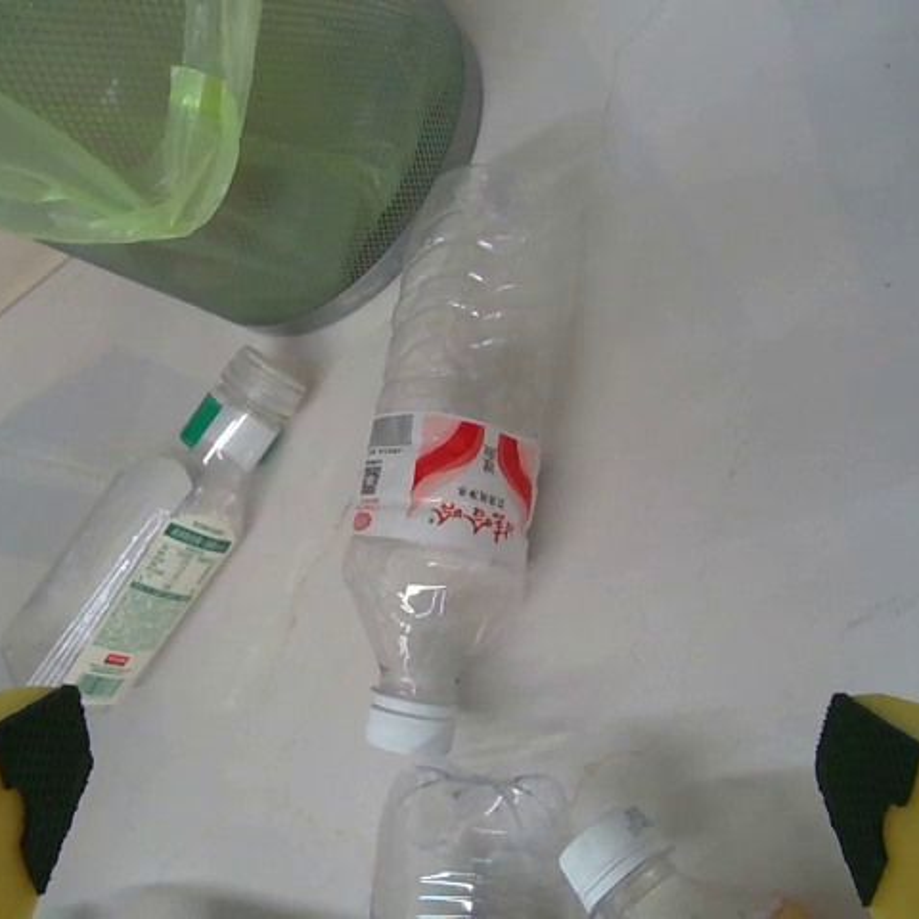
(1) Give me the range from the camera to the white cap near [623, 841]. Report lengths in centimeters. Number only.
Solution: 21.2
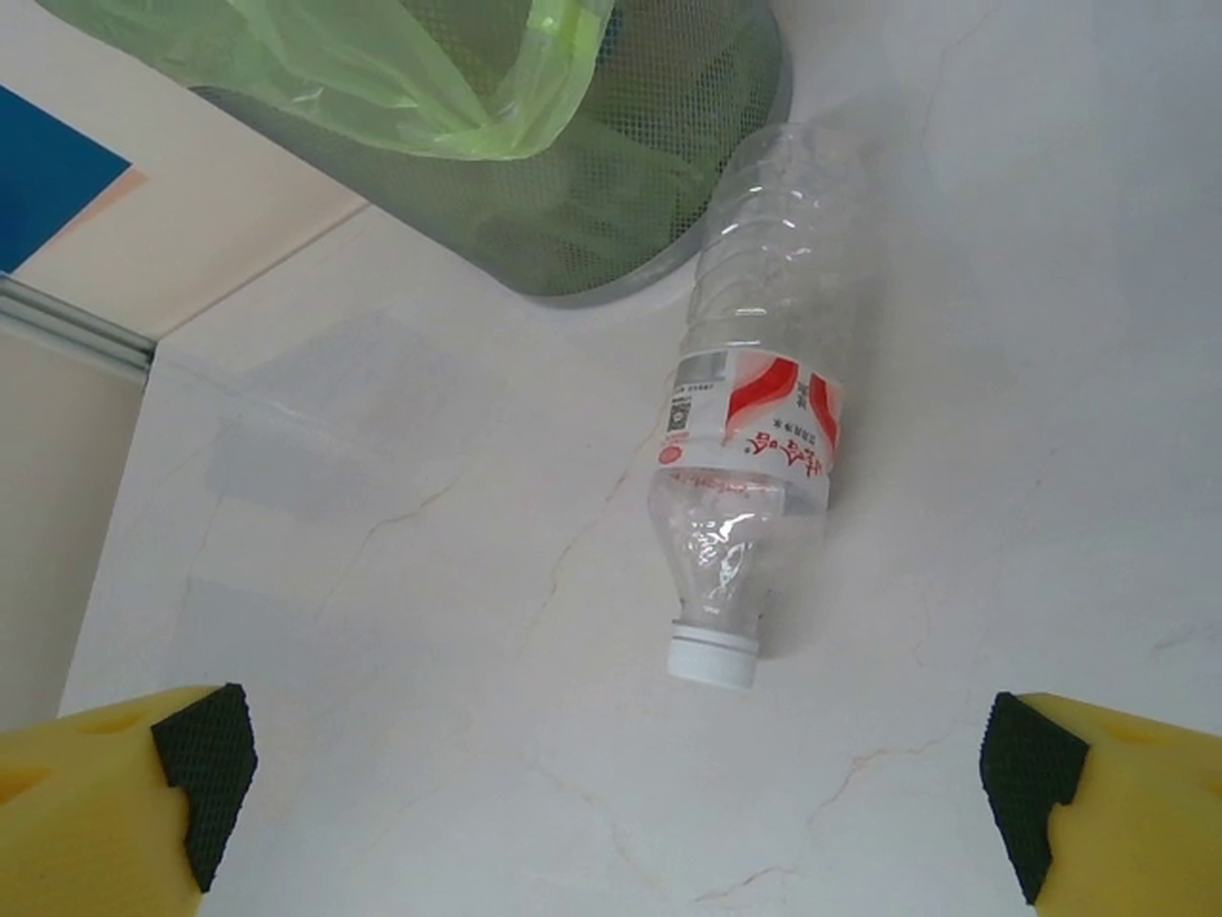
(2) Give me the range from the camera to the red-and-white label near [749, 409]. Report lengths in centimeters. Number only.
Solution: 26.8
